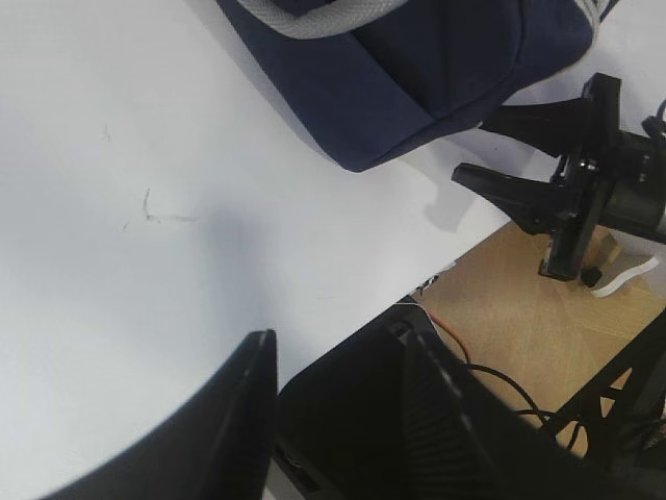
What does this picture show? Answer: A robot's wrist view of a white tabletop with a dark blue fabric item on it, a black gripper at the right, and a wooden floor with cables below.
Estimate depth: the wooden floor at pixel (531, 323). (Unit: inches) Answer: About 50.4 in.
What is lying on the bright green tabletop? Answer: The tabletop is white, not green, and a dark blue fabric item is lying on it.
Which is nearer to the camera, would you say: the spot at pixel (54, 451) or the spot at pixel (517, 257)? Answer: The spot at pixel (54, 451).
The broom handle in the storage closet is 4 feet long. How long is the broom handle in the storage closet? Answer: The broom handle is 4 feet long.
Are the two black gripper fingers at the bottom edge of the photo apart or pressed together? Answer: Apart
